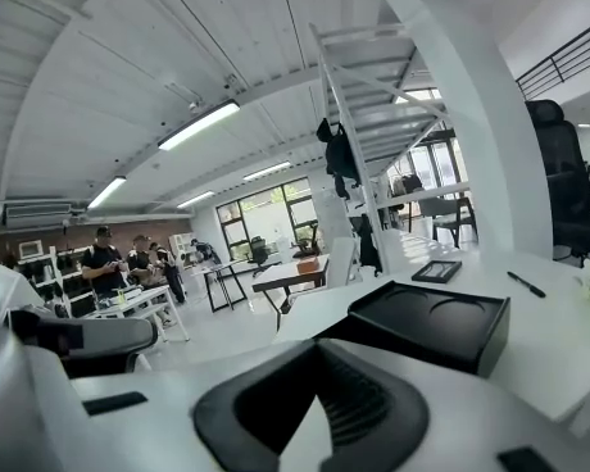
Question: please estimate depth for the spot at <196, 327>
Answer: About 261 centimeters.

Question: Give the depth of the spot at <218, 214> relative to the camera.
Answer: About 452 centimeters.

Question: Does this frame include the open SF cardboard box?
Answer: No.

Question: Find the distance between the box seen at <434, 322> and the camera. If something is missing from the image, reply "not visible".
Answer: About 22 centimeters.

